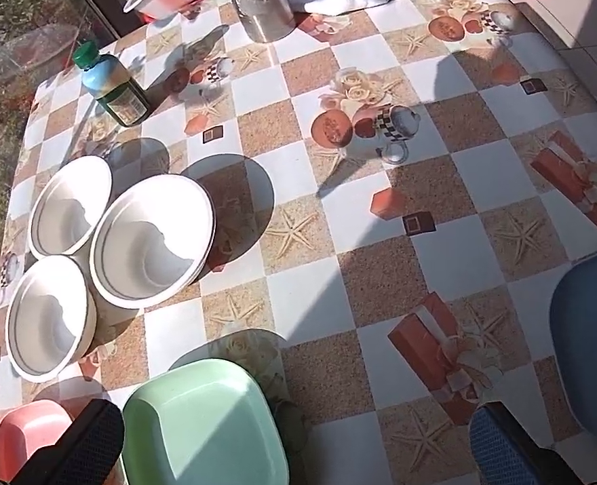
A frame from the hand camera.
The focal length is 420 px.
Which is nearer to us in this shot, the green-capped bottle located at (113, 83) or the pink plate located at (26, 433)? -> pink plate
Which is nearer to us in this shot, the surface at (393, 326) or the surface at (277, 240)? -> surface at (393, 326)
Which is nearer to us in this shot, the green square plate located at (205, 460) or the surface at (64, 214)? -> green square plate located at (205, 460)
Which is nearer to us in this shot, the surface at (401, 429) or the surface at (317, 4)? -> surface at (401, 429)
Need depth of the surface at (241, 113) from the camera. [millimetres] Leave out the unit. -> 442
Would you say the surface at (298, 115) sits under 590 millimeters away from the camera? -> yes
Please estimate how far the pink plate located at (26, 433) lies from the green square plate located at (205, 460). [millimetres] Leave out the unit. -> 228
